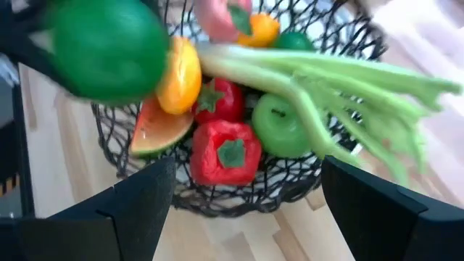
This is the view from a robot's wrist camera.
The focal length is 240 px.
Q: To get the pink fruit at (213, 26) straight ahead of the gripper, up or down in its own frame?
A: up
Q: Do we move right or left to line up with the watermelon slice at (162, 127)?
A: left
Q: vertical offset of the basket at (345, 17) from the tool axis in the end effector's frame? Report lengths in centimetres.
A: up by 9.3 centimetres
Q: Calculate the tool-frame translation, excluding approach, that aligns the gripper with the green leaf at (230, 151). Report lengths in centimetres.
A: left by 1.1 centimetres, then down by 4.9 centimetres
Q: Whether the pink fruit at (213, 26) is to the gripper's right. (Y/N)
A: N
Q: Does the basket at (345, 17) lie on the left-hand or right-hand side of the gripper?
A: right
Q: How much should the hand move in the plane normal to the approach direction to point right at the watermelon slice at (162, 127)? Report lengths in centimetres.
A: left by 9.5 centimetres, then down by 4.2 centimetres
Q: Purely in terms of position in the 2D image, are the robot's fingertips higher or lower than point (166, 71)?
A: lower
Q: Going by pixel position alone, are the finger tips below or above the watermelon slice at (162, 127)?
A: below
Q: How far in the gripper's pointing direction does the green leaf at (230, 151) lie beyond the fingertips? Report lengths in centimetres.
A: ~12.4 centimetres
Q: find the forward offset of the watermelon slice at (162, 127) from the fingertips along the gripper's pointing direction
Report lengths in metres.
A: ~0.177 metres
